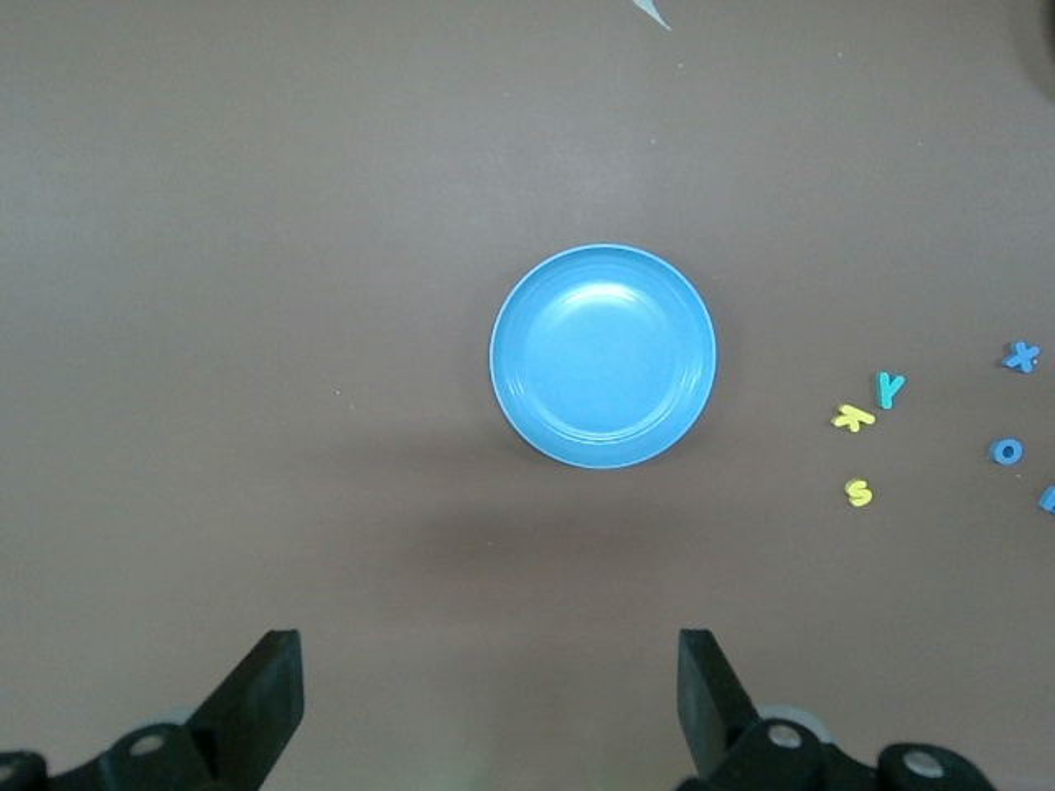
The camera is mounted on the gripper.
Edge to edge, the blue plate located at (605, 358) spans 20 centimeters.
